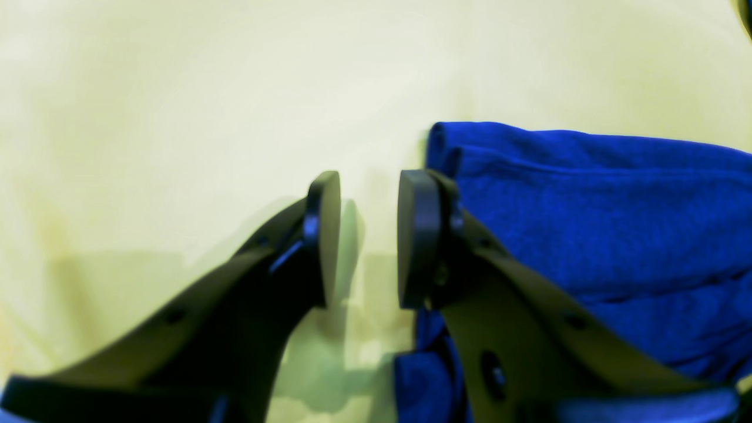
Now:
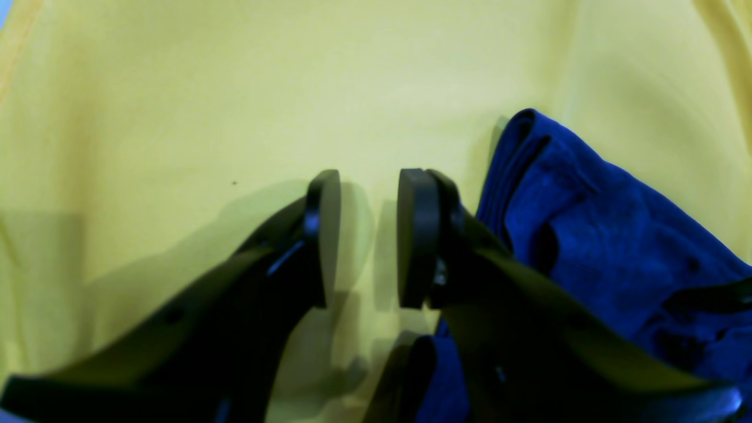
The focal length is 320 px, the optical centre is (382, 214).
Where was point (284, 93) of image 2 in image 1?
[203, 151]
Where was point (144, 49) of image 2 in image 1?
[79, 159]
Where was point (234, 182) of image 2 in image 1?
[188, 241]
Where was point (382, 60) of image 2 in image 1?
[282, 86]
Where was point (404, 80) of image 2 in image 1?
[310, 97]
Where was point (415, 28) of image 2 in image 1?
[305, 41]
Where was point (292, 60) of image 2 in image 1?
[200, 120]
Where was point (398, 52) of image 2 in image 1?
[296, 72]
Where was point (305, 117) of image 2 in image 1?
[229, 166]
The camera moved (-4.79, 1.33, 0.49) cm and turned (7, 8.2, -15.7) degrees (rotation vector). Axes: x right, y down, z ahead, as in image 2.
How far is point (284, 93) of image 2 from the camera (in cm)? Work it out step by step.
In image 1: (203, 151)
Lens distortion: small
With the camera's turn undone = (203, 151) rotated by (-7, -8.2, 15.7) degrees = (165, 131)
Disparity in x = 165 - 284 = -119 px
Pixels from centre = 165 - 382 = -217 px
Depth = (focal length * move right - pixels from centre * move ahead) / disparity = (320 * (-4.79) - (-217) * 0.49) / (-119) = (-1532.8 - (-106.33)) / (-119) = -1426.47 / (-119) = 12.0 cm
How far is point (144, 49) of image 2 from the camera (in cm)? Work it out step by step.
In image 1: (79, 159)
Lens distortion: small
With the camera's turn undone = (79, 159) rotated by (-7, -8.2, 15.7) degrees = (17, 96)
Disparity in x = 17 - 144 = -127 px
Pixels from centre = 17 - 382 = -365 px
Depth = (focal length * move right - pixels from centre * move ahead) / disparity = (320 * (-4.79) - (-365) * 0.49) / (-127) = (-1532.8 - (-178.85)) / (-127) = -1353.95 / (-127) = 10.7 cm
